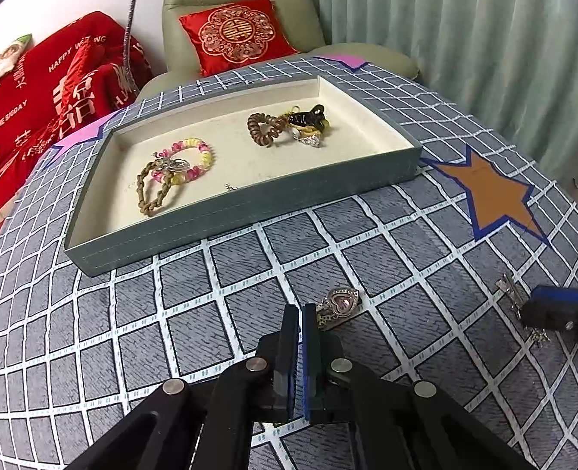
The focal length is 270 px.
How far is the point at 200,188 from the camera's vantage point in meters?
0.217

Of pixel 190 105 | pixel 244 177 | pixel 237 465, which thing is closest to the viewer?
pixel 237 465

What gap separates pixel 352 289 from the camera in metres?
0.153

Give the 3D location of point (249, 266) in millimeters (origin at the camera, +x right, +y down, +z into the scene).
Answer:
(-25, 20, 167)

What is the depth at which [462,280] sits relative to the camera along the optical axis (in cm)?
14.7

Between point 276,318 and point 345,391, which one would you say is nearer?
point 345,391

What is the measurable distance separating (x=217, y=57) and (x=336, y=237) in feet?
3.352

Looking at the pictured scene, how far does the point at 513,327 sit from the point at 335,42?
4.903 feet

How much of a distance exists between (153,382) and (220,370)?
1.69 inches

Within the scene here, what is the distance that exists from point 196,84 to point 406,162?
44.9 centimetres

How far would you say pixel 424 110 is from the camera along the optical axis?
327mm

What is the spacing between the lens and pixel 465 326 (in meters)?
0.128

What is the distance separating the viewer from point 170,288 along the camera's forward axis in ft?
0.522

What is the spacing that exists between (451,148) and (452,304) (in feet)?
0.662

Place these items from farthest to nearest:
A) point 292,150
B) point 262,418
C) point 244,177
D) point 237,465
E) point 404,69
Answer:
point 404,69 > point 292,150 > point 244,177 > point 262,418 > point 237,465

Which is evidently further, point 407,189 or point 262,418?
point 407,189

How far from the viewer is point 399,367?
120 millimetres

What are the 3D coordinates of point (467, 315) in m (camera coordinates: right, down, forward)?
(0.110, 0.049, 0.132)

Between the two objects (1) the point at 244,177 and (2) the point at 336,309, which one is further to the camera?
(1) the point at 244,177

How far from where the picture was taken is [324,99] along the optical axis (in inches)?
12.83

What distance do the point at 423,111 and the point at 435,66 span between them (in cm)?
64.4

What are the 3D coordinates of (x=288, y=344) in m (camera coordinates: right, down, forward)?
(-0.001, 0.038, 0.087)

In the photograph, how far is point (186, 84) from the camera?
1.510 feet
